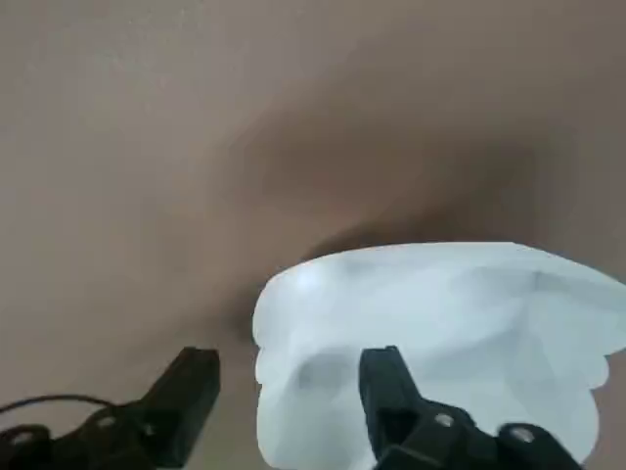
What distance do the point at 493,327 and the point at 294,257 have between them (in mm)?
103

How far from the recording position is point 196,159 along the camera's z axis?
154mm

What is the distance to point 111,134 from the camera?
0.149 meters

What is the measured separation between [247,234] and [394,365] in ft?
0.274

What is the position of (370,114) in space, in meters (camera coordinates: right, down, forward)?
(0.021, -0.049, 0.149)

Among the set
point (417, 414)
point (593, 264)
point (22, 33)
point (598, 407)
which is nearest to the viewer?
point (417, 414)

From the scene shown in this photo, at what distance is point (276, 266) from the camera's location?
175 millimetres

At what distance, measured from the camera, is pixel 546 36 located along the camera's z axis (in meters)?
0.140

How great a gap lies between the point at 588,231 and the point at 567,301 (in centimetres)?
3.6

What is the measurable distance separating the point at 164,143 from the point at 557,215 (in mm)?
173

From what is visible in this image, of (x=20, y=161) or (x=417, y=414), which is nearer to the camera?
(x=417, y=414)

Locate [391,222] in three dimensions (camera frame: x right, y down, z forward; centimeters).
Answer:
(3.4, -0.7, 16.8)

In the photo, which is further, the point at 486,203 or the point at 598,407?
the point at 598,407

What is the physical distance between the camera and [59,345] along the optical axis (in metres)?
0.189

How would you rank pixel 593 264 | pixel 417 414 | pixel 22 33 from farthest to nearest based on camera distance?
1. pixel 593 264
2. pixel 22 33
3. pixel 417 414

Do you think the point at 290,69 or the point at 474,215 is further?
the point at 474,215

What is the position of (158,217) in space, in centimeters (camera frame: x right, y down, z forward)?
(-6.8, -0.9, 16.4)

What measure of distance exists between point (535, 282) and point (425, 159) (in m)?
0.077

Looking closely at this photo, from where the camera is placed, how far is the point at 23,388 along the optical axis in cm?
19.9

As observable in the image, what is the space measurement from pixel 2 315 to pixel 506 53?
25.1 cm

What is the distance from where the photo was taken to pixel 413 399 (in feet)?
0.340

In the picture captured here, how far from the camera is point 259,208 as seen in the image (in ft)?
0.536

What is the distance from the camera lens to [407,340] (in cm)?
18.8
